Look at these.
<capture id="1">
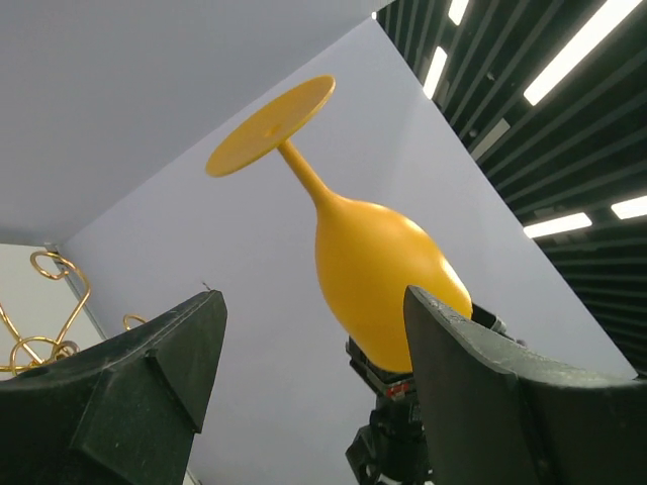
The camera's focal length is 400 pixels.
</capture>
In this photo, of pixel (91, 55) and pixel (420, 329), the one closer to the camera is pixel (420, 329).
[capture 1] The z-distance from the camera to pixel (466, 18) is 2694 mm.
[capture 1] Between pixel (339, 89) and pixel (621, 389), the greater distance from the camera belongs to pixel (339, 89).
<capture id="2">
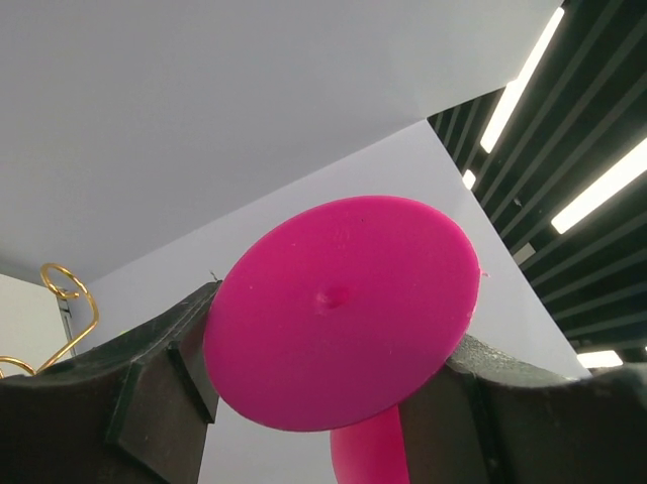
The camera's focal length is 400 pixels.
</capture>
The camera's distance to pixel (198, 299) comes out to 128 mm.
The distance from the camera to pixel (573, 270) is 2746 mm.
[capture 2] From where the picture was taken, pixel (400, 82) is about 791 mm away.
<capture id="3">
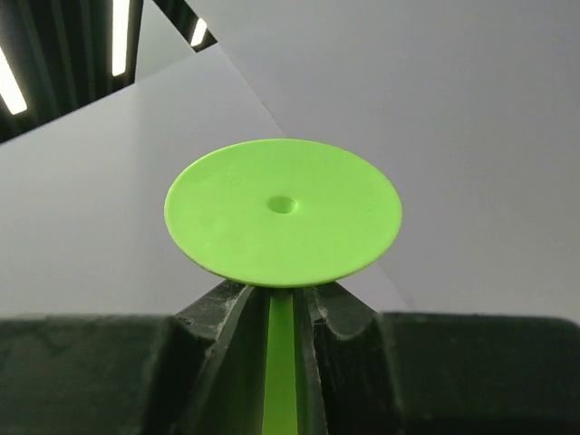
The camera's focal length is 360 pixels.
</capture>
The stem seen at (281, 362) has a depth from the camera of 108 mm.
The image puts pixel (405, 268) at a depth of 801 mm.
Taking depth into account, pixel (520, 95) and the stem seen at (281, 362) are 479 mm apart.
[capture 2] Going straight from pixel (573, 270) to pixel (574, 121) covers 1114 mm.
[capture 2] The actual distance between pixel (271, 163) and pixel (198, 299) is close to 739 mm.
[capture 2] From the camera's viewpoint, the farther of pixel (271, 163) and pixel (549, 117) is pixel (549, 117).
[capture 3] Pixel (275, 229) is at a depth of 100 mm.
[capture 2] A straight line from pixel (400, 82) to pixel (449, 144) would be 2833 mm long.
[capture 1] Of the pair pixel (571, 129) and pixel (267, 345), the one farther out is pixel (571, 129).
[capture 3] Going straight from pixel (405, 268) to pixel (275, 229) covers 760 mm.
